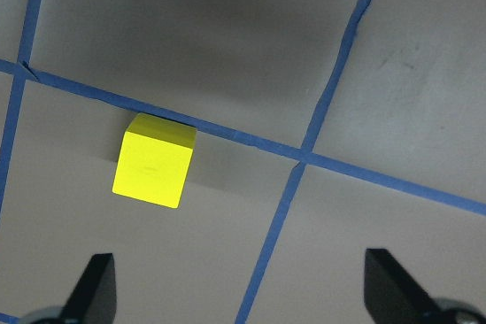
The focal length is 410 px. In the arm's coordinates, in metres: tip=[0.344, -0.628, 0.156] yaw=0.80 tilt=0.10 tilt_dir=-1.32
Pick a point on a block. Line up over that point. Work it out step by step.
Block: pixel (156, 150)
Spot straight below the gripper: (233, 143)
Error right in the image ≈ -0.051 m
Error up in the image ≈ 0.011 m
Image right, in the arm's axes = (cos(yaw), sin(yaw)) = (cos(0.80), sin(0.80)) = (0.697, 0.717)
Image up, in the arm's axes = (-sin(yaw), cos(yaw)) = (-0.717, 0.697)
Move = error right · image right + error up · image up = -0.051 · (0.697, 0.717) + 0.011 · (-0.717, 0.697) = (-0.043, -0.029) m
New position = tip + move = (0.344, -0.628) + (-0.043, -0.029) = (0.301, -0.657) m
Distance to move = √((-0.043)² + (-0.029)²) = 0.052 m
Lined up already (within 0.02 m)? 0.052 ≥ 0.02, so no
